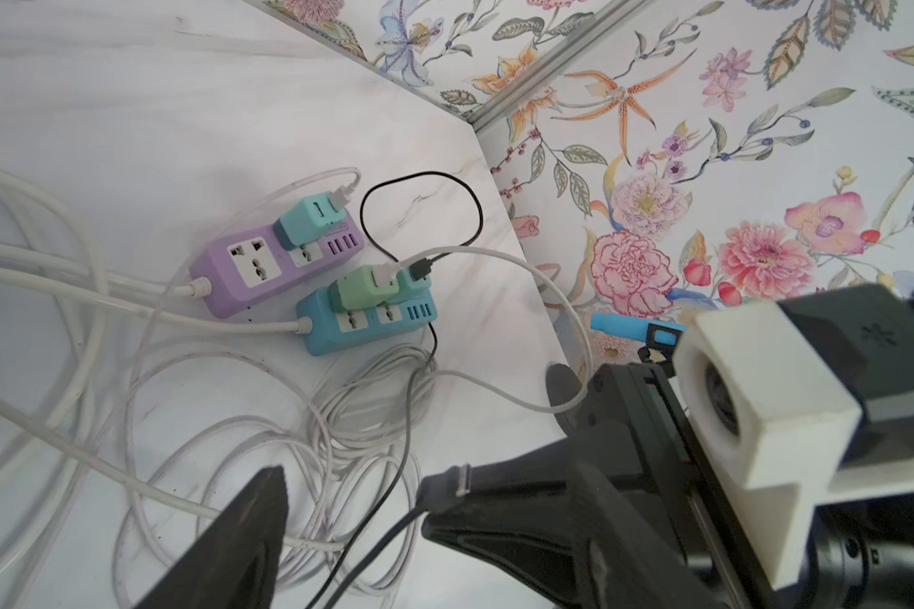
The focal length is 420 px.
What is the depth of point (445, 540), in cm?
14.8
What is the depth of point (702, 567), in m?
0.129
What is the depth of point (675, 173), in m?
0.737
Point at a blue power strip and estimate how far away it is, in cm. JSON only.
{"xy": [345, 330], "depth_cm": 36.4}
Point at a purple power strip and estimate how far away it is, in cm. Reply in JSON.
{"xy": [248, 267], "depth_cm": 31.8}
